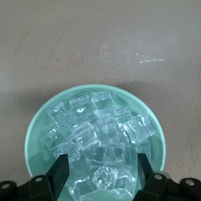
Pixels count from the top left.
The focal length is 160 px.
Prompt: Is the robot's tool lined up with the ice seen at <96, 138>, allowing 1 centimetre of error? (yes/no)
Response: no

